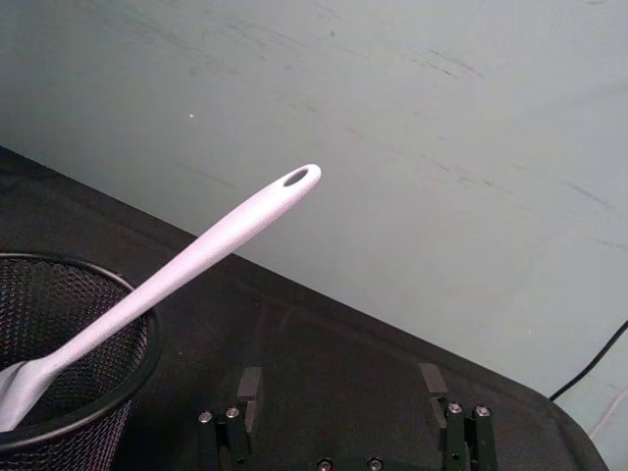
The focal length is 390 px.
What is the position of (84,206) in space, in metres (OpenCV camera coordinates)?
(-0.220, -0.028, 0.369)

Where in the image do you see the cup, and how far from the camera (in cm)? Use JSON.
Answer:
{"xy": [61, 302], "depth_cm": 28.2}

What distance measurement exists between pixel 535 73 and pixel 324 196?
0.379 meters

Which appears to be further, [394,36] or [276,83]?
[276,83]

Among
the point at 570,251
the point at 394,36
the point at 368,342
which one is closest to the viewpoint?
the point at 368,342

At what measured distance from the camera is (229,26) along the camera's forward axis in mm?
614

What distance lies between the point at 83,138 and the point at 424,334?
0.761m

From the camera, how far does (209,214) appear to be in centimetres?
74.3

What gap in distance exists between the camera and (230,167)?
27.64 inches

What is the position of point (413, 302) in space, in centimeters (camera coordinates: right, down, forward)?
(19.4, 13.0, 74.9)

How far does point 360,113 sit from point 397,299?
0.357 metres

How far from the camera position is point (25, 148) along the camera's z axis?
75.3 cm

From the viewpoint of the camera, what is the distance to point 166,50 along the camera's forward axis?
2.110ft

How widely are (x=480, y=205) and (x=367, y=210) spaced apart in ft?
0.631

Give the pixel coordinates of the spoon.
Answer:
(200, 257)

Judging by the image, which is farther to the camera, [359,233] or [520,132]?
[359,233]

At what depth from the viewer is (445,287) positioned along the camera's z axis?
28.60 inches

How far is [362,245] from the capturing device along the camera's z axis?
0.719 meters

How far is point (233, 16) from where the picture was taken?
0.608 metres
